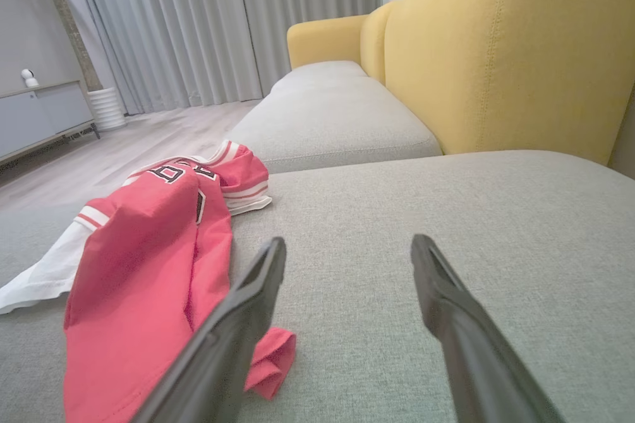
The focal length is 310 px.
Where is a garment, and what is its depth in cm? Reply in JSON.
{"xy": [147, 247], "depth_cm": 24.7}
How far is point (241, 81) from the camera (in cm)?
362.1
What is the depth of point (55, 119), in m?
2.292
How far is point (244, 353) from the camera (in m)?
0.074
